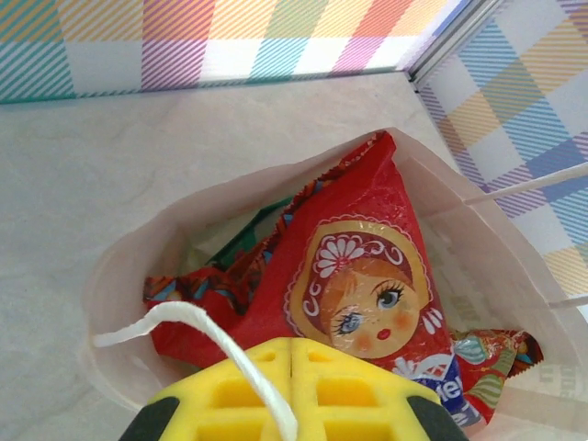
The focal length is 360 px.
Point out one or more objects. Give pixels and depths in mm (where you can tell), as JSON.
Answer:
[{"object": "handle cord", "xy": [170, 317]}, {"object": "large red packet", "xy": [359, 286], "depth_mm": 169}]

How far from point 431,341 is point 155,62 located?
1.633 ft

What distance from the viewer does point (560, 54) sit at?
0.606 metres

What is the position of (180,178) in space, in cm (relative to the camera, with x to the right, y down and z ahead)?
(-14.8, -5.9, 49.1)

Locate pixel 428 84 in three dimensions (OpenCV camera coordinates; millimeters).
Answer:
(321, -314, 824)

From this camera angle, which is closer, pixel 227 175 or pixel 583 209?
pixel 227 175

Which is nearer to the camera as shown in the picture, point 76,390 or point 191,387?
point 191,387

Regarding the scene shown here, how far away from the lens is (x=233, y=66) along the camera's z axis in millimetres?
567

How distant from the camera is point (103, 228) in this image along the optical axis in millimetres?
430

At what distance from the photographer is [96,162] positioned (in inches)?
17.96

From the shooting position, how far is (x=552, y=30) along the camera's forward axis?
0.608m

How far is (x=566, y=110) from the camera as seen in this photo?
618mm

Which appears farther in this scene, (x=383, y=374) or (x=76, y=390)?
(x=76, y=390)

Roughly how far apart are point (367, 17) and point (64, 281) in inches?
23.18

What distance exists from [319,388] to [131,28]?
19.37 inches

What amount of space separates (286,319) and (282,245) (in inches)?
1.47

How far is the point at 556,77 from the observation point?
619mm

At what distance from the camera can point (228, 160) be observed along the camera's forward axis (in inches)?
20.88
